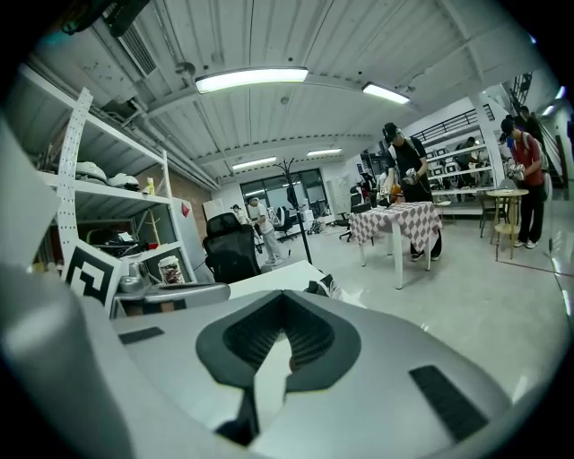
Do you think pixel (374, 140) or pixel (345, 285) is closer to the camera?
Answer:
pixel (345, 285)
Is the camera closer to pixel (239, 170) than to pixel (225, 250)? Answer yes or no.
Answer:
no
Let me know the depth of pixel (195, 175). (Unit: feet) Roughly is fine.
Answer:
9 ft
Could you estimate how far pixel (394, 312) is from the camera, in feet? Roughly is fine.
Answer:
3 ft
How far apart are pixel (225, 250) and pixel (345, 285) in real space, point to point, in feet? Roughly is fine.
Answer:
5 ft
